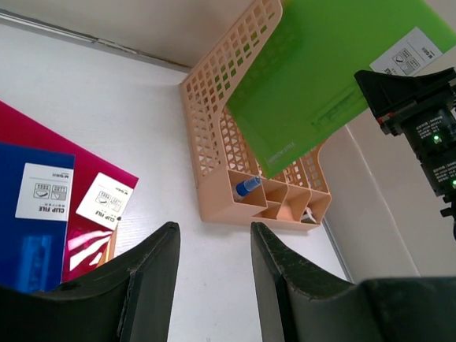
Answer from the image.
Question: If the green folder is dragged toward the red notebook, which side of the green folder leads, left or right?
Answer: left

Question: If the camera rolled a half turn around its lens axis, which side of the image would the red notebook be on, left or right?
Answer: right

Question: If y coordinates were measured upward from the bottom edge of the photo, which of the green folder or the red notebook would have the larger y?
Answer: the green folder

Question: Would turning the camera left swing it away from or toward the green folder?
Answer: away from

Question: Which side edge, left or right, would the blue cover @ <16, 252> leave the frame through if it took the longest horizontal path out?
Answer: right

